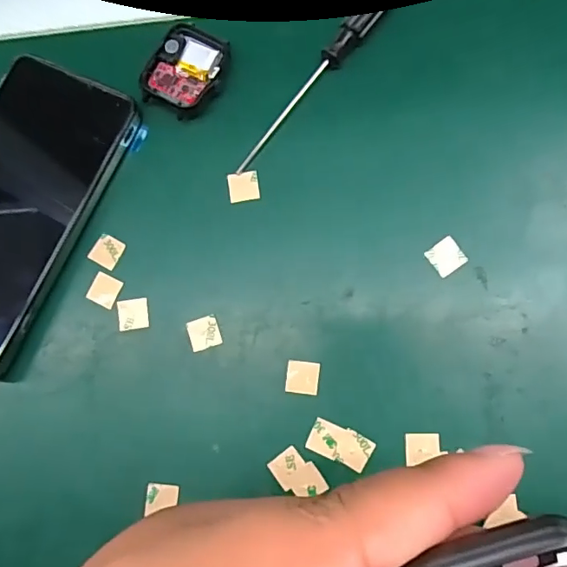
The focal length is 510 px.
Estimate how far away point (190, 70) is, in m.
0.262
